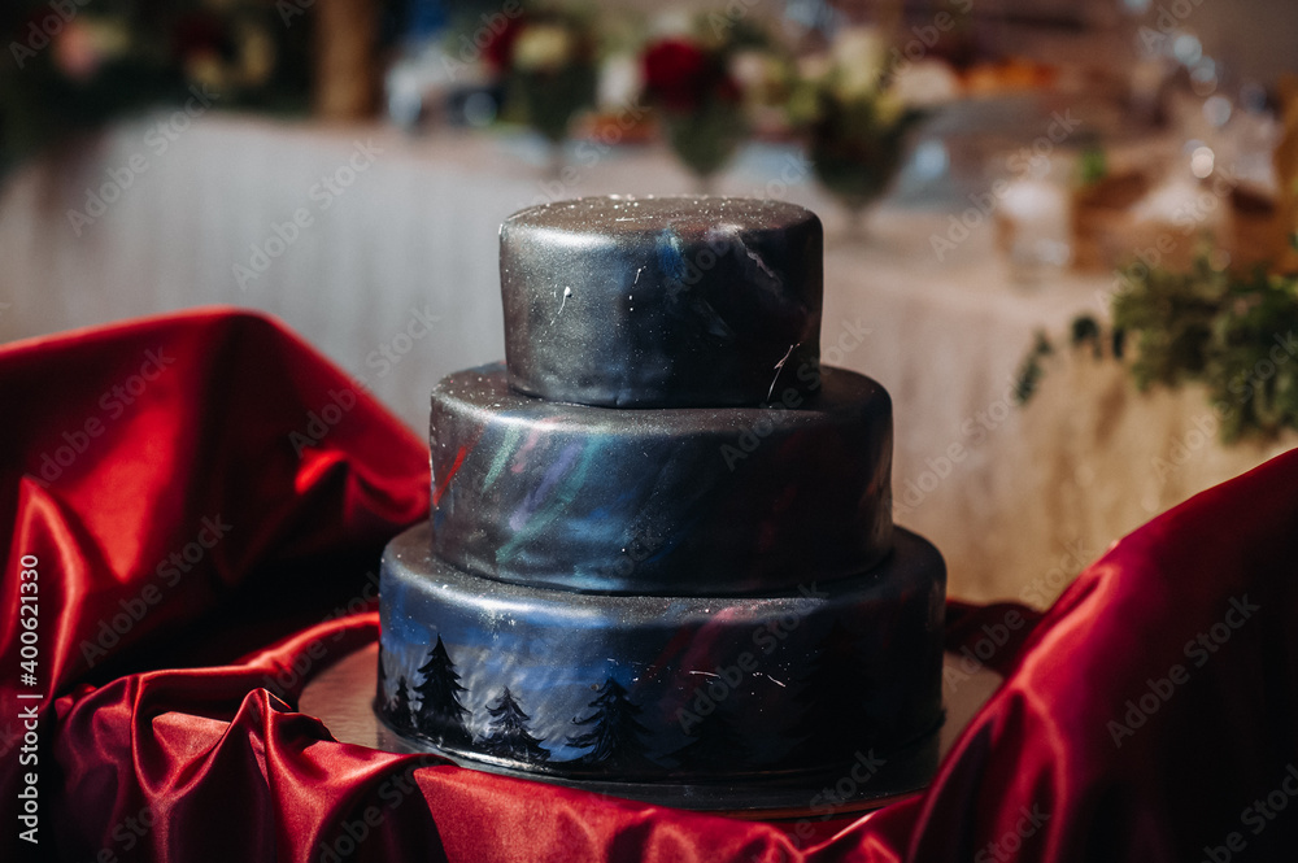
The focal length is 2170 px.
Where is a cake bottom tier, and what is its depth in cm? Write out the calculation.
Pixel: (671, 680)
Endpoints: (379, 668), (940, 696)
Size in the image = √((940 − 379)² + (696 − 668)²) = 562 px
Physical size ≈ 28.6 cm
Depth = focal length × physical size ÷ size in the image = 2170 × 28.6 ÷ 562 = 110.4 cm
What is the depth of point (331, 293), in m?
2.976
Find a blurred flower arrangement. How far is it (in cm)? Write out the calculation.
Pixel: (853, 117)
Endpoints: (845, 31), (858, 216)
Size in the image = √((858 − 845)² + (216 − 31)²) = 185 px
Physical size ≈ 19.0 cm
Depth = focal length × physical size ÷ size in the image = 2170 × 19.0 ÷ 185 = 222.9 cm
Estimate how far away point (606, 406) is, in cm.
111.5
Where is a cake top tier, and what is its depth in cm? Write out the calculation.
Pixel: (661, 300)
Endpoints: (505, 303), (819, 295)
Size in the image = √((819 − 505)² + (303 − 295)²) = 314 px
Physical size ≈ 16.0 cm
Depth = focal length × physical size ÷ size in the image = 2170 × 16.0 ÷ 314 = 110.6 cm
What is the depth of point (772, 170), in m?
2.568
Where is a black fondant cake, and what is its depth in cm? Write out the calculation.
Pixel: (667, 526)
Endpoints: (615, 199), (709, 806)
Size in the image = √((709 − 615)² + (806 − 199)²) = 614 px
Physical size ≈ 31.3 cm
Depth = focal length × physical size ÷ size in the image = 2170 × 31.3 ÷ 614 = 110.6 cm
